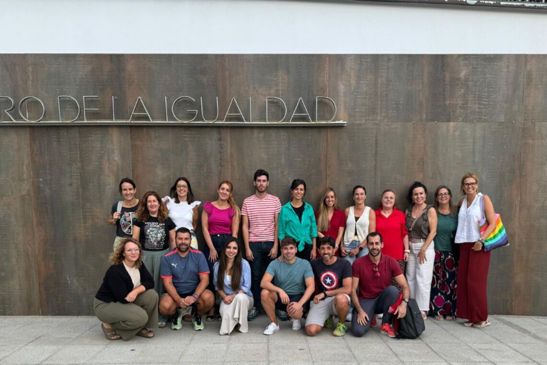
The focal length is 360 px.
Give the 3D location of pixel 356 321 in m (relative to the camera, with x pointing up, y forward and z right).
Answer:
(-1.69, 4.32, 1.01)

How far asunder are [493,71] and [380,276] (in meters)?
3.55

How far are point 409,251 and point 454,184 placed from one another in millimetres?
1330

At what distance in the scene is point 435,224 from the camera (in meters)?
4.87

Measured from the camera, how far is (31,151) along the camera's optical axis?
17.4 feet

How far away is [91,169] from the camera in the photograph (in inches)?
209

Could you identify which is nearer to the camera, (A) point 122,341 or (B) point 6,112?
(A) point 122,341

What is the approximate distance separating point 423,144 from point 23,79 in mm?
6010

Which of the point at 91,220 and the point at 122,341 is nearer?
the point at 122,341

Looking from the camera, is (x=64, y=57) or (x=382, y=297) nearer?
(x=382, y=297)

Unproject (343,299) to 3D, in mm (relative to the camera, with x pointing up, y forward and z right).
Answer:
(-1426, 4328, 854)

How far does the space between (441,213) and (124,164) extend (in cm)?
467

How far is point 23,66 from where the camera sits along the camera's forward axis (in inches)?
205

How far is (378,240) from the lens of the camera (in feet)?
14.2

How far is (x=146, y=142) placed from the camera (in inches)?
210

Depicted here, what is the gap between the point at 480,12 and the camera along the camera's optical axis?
533 cm

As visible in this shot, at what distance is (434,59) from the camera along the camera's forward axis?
532 centimetres

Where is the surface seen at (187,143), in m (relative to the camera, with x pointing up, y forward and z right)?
(0.59, 5.35, -1.29)

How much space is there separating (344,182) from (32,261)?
15.9 feet

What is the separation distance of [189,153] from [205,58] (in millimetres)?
1426

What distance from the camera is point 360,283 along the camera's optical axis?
4.50 meters
